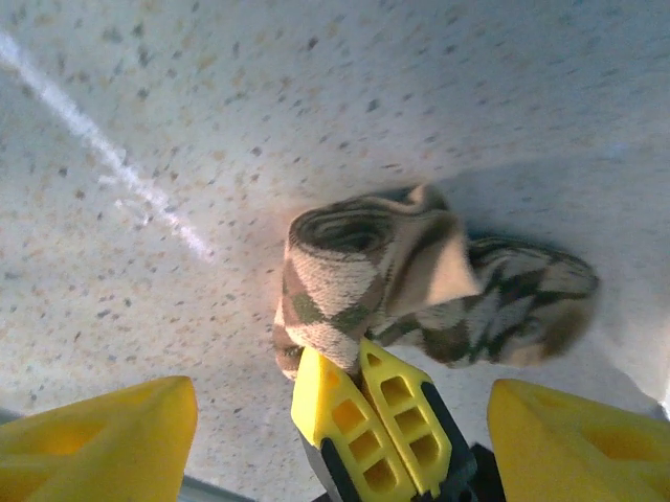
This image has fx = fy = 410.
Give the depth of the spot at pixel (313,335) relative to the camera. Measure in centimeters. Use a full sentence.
From the lens, the spot at pixel (313,335) is about 14 cm away.
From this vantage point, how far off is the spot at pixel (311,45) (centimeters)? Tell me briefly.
The spot at pixel (311,45) sits 11 cm from the camera.
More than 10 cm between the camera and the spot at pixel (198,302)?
Yes
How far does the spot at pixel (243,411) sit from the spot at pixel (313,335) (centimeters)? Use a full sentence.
The Euclidean distance from the spot at pixel (313,335) to the spot at pixel (243,411) measures 11 cm.
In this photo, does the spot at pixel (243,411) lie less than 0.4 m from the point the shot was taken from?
Yes
